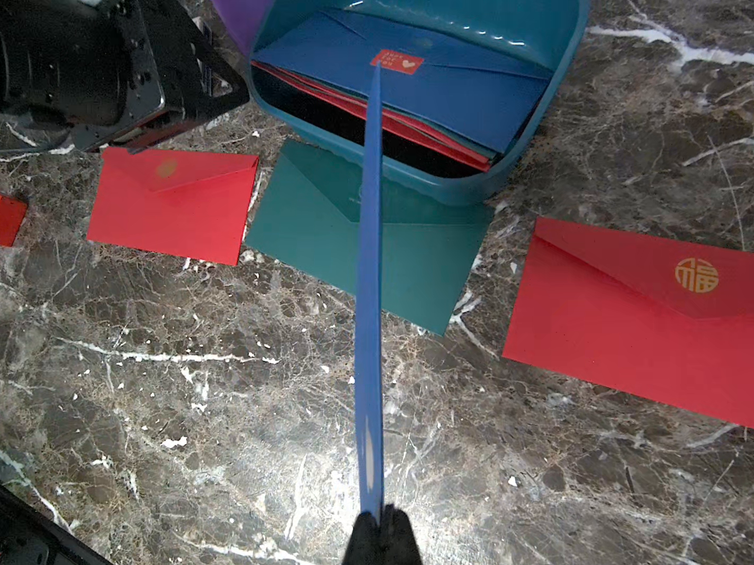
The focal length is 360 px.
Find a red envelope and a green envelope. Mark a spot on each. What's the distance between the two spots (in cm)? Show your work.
Red envelope: at (750, 339), depth ≈ 24.2 cm
Green envelope: at (302, 231), depth ≈ 34.8 cm
Gap across the image ≈ 34.0 cm
Depth gap = 34.8 − 24.2 = 10.6 cm
Distance = √(gap across the image² + depth gap²) = √(34.0² + 10.6²) = 35.6 cm
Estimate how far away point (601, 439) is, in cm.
26.2
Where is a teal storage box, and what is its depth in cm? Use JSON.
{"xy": [528, 26], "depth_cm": 28.5}
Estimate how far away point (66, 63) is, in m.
0.179
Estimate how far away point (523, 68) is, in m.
0.278
